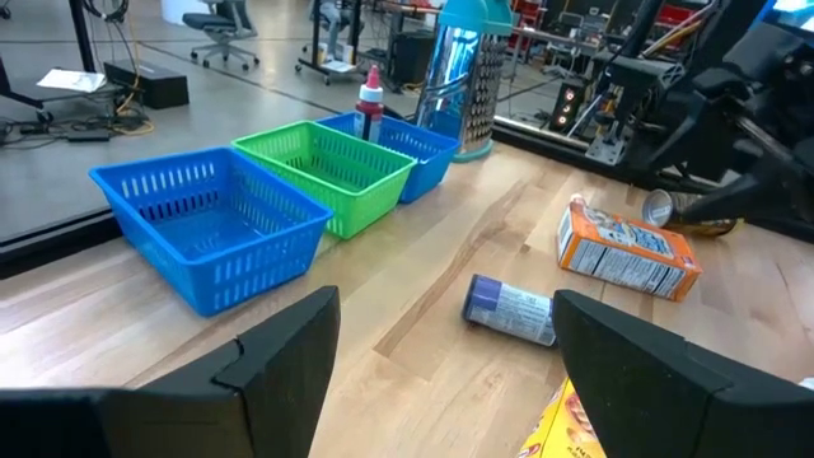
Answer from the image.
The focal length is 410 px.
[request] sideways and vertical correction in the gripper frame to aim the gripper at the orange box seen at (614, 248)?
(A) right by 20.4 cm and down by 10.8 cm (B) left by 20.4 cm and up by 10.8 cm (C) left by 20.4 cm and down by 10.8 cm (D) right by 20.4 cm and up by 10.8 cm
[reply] A
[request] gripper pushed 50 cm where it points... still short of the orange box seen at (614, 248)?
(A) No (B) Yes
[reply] A
